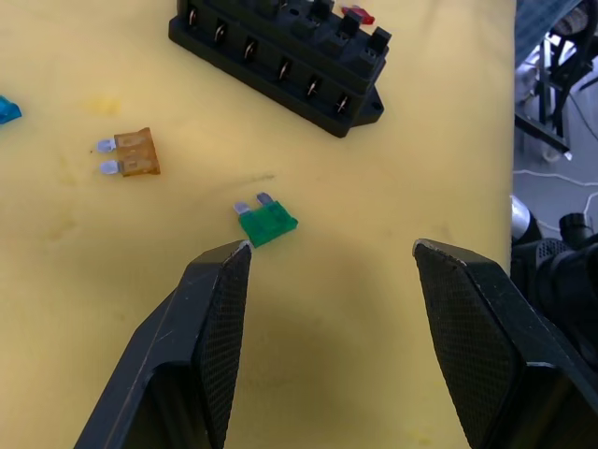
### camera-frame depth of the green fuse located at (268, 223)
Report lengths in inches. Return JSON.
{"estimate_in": 5.0}

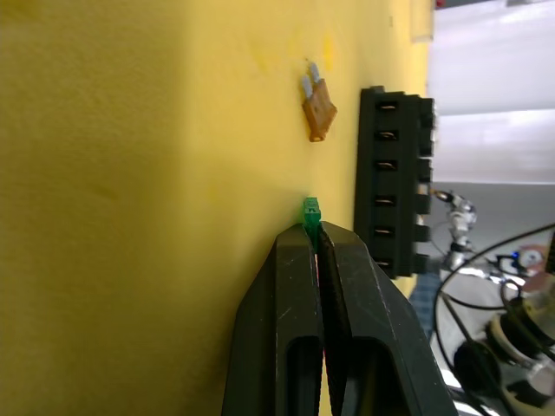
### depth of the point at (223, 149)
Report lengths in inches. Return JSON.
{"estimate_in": 3.0}

